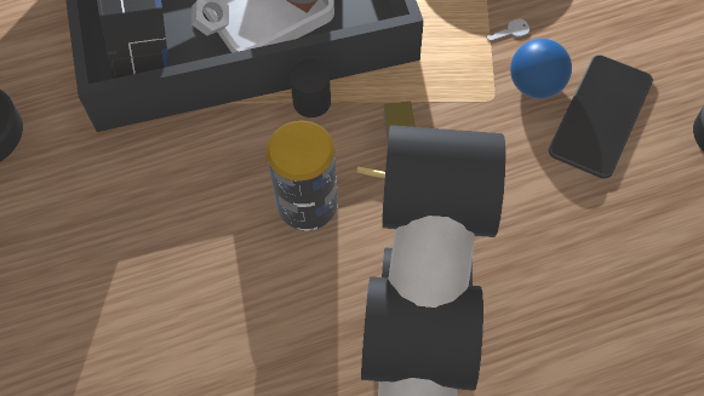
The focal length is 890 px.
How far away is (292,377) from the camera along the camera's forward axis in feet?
2.873

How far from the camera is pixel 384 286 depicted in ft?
1.937

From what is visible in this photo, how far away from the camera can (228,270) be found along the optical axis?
3.039ft

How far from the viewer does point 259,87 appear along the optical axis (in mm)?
1008

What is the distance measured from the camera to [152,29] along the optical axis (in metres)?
0.911

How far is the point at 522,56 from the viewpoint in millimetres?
972

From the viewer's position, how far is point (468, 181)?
0.564m

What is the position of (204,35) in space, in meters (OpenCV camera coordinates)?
(-0.177, -0.194, 1.058)

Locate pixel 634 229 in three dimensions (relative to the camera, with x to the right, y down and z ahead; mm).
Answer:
(295, 33, 941)

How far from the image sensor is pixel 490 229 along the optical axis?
1.899 ft
